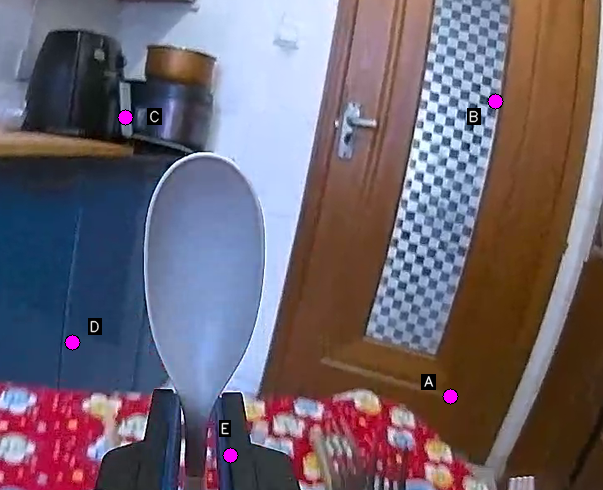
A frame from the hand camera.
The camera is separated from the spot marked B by 1.48 meters.
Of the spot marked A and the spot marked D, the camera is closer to the spot marked D.
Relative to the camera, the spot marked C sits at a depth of 1.19 meters.
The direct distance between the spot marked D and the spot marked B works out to 1.38 meters.
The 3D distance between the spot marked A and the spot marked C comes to 1.32 meters.
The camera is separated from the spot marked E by 0.09 meters.
